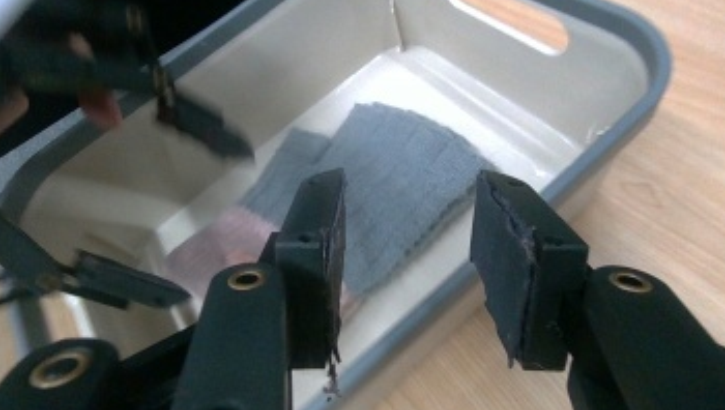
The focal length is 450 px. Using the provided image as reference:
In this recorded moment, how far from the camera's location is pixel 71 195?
0.794 ft

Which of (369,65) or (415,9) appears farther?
(369,65)

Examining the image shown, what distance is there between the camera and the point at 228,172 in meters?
0.299

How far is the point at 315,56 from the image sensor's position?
0.940 ft

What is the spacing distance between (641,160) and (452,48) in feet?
0.418

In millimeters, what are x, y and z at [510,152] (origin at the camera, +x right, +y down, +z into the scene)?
(85, -30, 255)

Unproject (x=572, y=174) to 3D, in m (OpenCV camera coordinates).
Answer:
(0.070, -0.010, 0.149)

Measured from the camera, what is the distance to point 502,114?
268mm

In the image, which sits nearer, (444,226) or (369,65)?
(444,226)

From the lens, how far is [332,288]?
7.9 centimetres

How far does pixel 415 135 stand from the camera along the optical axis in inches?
9.74

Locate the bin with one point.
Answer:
(593, 148)

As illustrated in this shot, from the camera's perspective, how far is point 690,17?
27.2 centimetres

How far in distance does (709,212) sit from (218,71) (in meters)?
0.266

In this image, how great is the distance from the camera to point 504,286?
0.286ft

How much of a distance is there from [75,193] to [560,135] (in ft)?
0.883

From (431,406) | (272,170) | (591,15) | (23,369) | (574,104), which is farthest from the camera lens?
(272,170)

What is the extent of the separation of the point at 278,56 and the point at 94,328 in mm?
175
